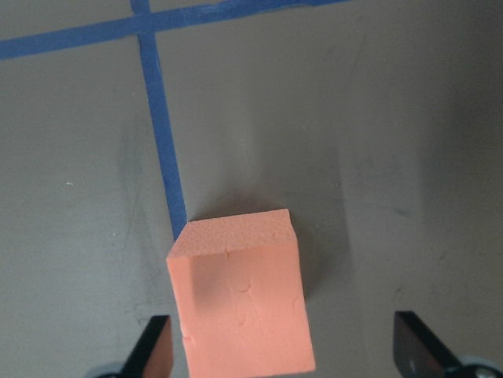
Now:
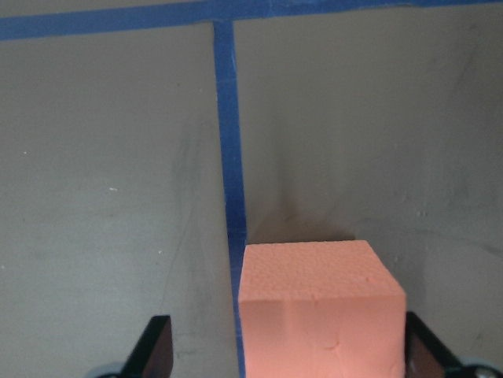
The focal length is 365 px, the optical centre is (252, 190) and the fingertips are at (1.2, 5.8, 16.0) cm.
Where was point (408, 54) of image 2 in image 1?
[306, 47]
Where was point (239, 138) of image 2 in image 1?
[170, 132]
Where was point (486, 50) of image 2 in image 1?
[374, 38]
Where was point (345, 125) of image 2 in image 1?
[259, 113]
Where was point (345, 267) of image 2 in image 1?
[260, 228]
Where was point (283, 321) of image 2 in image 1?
[203, 273]
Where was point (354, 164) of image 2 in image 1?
[270, 147]
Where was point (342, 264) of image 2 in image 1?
[259, 227]
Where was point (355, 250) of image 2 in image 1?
[274, 216]
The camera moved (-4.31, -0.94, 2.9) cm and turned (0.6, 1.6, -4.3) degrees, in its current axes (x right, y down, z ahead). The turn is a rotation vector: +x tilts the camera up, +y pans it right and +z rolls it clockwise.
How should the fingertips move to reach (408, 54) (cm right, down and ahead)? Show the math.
Same point in image 1: (306, 47)
Lens distortion: small
Corrected for the turn = (306, 47) rotated by (-0.6, -1.6, 4.3) degrees = (306, 56)
Disparity in x = 306 - 408 = -102 px
Pixels from centre = 306 - 252 = 54 px
Depth = (focal length * move right - pixels from centre * move ahead) / disparity = (365 * (-4.31) - 54 * 2.9) / (-102) = (-1573.15 - 156.6) / (-102) = -1729.75 / (-102) = 17.0 cm
Right of the camera = (x - centre x) * depth / focal length = (408 - 252) * 17.0 / 365 = 7.3 cm
Down from the camera = (y - centre y) * depth / focal length = (54 - 190) * 17.0 / 365 = -6.3 cm
Offset = (right, down, depth) - fingertips = (7.3, -6.3, 17.0) - (1.2, 5.8, 16.0) = (6.1, -12.1, 1.0) cm
If I closed now, would that point be between the fingertips? no
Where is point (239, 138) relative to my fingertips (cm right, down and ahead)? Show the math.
Same point in image 1: (170, 132)
Lens distortion: small
Corrected for the turn = (170, 132) rotated by (-0.6, -1.6, 4.3) degrees = (164, 129)
Disparity in x = 164 - 239 = -75 px
Pixels from centre = 164 - 252 = -88 px
Depth = (focal length * move right - pixels from centre * move ahead) / disparity = (365 * (-4.31) - (-88) * 2.9) / (-75) = (-1573.15 - (-255.2)) / (-75) = -1317.95 / (-75) = 17.6 cm
Right of the camera = (x - centre x) * depth / focal length = (239 - 252) * 17.6 / 365 = -0.6 cm
Down from the camera = (y - centre y) * depth / focal length = (138 - 190) * 17.6 / 365 = -2.5 cm
Offset = (right, down, depth) - fingertips = (-0.6, -2.5, 17.6) - (1.2, 5.8, 16.0) = (-1.8, -8.3, 1.6) cm
If I closed now, would that point be between the fingertips? no
